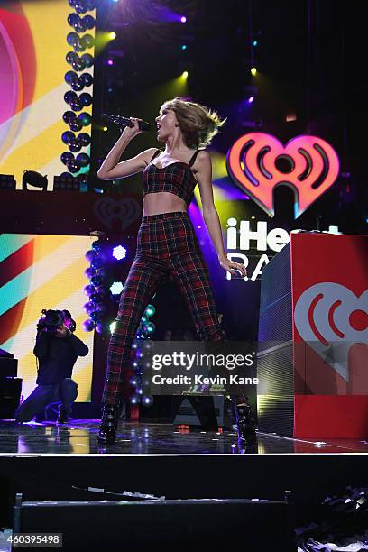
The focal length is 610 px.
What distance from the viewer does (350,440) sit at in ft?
10.3

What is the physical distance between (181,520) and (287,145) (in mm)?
8758

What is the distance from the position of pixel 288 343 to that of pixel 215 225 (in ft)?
3.72

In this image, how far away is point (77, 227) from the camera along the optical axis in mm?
8172

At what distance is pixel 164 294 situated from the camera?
9.21 metres

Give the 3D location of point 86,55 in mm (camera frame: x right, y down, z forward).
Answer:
(-1456, -3280, 9133)

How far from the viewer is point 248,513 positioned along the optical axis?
137 cm

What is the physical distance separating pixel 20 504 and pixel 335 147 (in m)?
9.94

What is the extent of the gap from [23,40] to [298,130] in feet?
15.3

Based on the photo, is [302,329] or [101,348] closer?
[302,329]

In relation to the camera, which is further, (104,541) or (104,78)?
(104,78)

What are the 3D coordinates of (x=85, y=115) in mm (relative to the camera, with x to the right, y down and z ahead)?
(-1446, -2358, 8992)

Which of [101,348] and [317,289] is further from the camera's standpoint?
[101,348]

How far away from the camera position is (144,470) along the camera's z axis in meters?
1.76

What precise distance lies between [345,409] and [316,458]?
163 cm

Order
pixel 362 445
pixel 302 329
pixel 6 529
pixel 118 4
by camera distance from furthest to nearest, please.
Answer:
pixel 118 4 → pixel 302 329 → pixel 362 445 → pixel 6 529

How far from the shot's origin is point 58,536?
1.26 metres

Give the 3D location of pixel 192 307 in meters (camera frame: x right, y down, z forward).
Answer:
(0.04, 0.13, 2.60)

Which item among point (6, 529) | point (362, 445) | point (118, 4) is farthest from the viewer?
point (118, 4)

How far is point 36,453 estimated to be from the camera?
1854 mm

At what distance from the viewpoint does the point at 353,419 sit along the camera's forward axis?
3.41 m

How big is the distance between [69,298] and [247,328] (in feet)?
9.22

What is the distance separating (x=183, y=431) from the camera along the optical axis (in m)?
4.50
